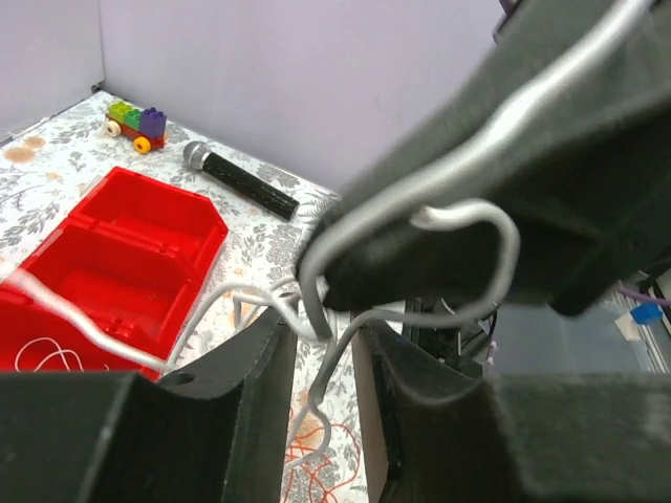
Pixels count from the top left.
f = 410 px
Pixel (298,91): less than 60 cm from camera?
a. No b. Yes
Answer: a. No
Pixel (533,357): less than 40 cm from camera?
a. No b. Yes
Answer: a. No
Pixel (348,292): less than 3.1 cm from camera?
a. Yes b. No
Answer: b. No
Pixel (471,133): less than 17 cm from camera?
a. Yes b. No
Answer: a. Yes
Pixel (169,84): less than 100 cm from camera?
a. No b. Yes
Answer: b. Yes
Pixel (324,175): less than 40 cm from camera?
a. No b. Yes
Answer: a. No
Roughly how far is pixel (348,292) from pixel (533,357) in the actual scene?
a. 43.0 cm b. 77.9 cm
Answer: b. 77.9 cm
